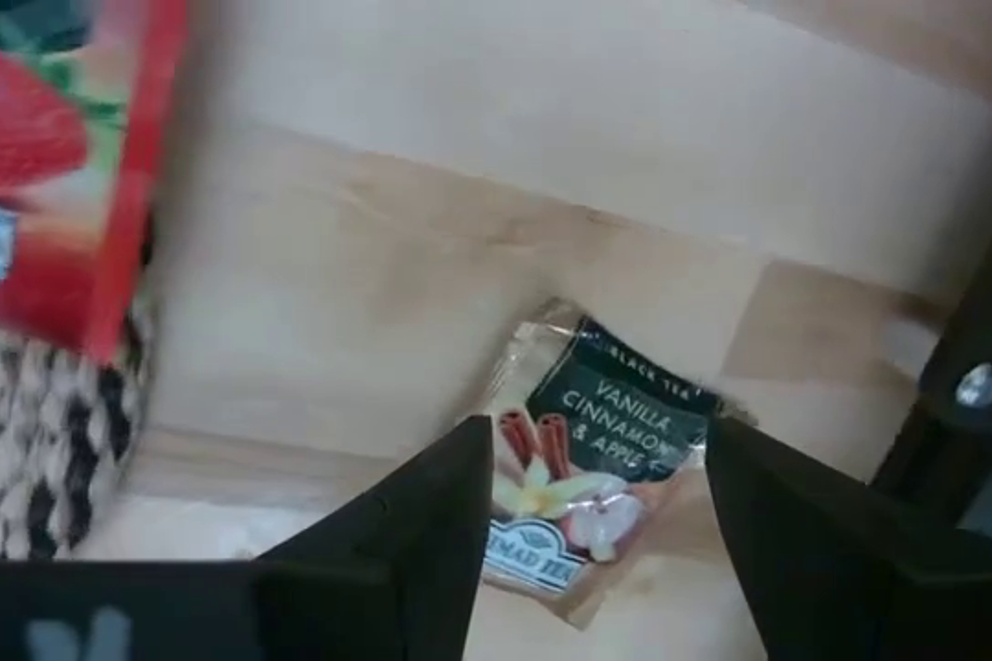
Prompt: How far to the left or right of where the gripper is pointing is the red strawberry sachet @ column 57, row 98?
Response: Left 0.087 meters

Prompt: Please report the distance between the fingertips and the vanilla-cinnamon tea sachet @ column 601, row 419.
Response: 0.023 meters

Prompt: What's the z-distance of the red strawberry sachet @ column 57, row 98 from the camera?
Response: 0.092 meters

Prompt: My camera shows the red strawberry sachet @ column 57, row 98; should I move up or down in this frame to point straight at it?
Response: Up

